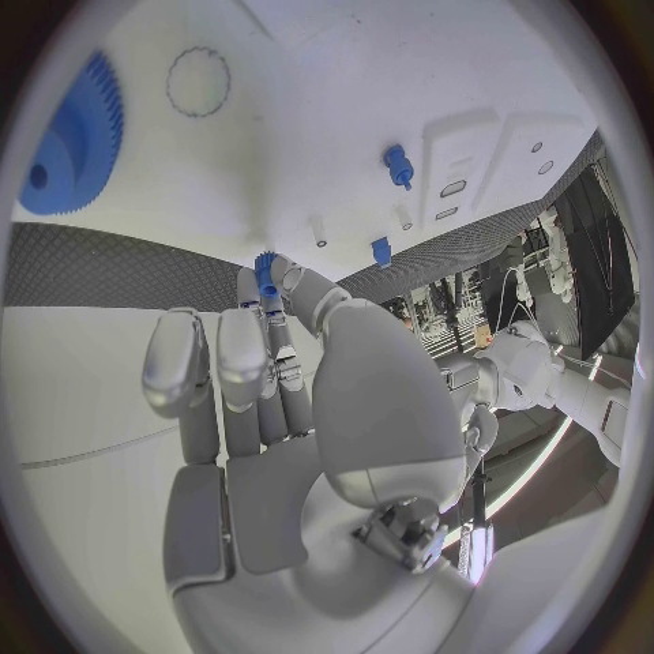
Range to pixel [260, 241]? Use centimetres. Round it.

Looks like 14 centimetres.

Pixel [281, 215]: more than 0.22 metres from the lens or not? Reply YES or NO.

NO

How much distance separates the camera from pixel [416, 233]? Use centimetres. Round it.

19 centimetres from the camera.

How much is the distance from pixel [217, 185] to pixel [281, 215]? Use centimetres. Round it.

Best guess: 5 centimetres.

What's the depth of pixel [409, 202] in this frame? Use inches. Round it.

It's 5 inches away.

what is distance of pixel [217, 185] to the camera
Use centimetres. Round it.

Around 8 centimetres.

